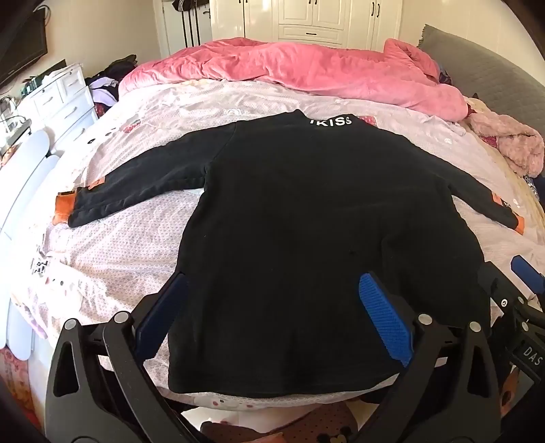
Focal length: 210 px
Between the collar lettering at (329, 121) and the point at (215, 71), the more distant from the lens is the point at (215, 71).
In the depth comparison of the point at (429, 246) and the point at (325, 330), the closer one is the point at (325, 330).
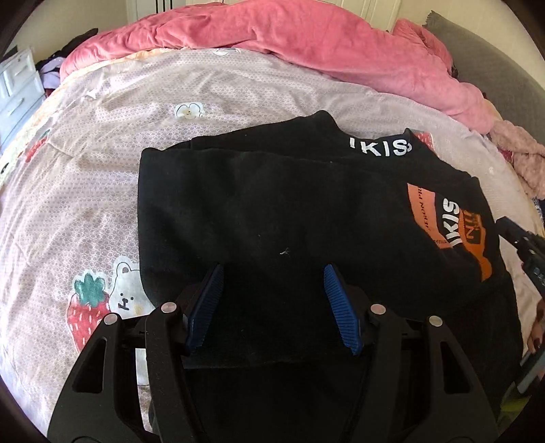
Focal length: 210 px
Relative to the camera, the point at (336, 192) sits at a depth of 13.8cm.
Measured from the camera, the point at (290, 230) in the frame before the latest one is 23.6cm away.
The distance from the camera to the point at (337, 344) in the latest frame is 10.2cm.
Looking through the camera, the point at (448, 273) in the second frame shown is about 12.1cm away.
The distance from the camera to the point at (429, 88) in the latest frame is 25.4cm.
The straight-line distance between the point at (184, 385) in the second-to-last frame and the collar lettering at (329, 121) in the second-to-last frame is 47.9cm.
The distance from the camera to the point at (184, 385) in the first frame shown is 13.3cm.
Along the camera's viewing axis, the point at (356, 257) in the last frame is 12.3cm out.
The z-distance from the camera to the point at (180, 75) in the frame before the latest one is 61.7cm.
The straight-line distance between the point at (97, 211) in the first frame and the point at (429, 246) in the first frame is 47.8cm.
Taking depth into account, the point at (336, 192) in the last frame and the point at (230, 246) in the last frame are 7.8cm apart.
